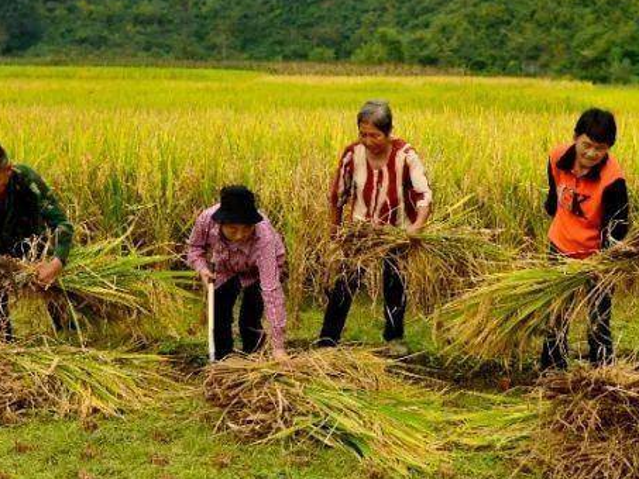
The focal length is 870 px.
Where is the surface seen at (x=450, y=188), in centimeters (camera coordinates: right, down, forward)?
(86, -34, 563)

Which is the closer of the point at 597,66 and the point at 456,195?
the point at 456,195

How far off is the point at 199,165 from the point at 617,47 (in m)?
34.3

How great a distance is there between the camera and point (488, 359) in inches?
172

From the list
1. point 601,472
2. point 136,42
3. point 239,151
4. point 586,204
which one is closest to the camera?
point 601,472

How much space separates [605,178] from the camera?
3615 millimetres

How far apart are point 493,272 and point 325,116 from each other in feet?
20.5

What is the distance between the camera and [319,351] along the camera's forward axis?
368 centimetres

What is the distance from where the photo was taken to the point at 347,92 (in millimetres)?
19381

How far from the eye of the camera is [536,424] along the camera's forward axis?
3319 mm

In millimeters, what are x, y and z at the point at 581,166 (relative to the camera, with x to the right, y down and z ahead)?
(1115, -309, 3629)

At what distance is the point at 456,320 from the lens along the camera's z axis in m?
4.01

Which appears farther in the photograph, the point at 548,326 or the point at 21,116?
the point at 21,116

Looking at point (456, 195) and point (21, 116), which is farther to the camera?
point (21, 116)

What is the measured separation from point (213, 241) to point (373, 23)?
5995cm

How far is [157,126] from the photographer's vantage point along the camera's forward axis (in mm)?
7903

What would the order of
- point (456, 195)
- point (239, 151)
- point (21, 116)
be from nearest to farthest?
point (456, 195) → point (239, 151) → point (21, 116)

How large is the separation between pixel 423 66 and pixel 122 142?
39.5 meters

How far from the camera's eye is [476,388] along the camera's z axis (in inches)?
162

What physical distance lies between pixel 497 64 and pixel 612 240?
135ft

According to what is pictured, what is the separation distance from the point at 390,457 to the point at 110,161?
3646 mm

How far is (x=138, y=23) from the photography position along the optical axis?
67.4 meters

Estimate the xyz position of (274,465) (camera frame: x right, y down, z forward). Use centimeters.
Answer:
(-17, 84, 326)
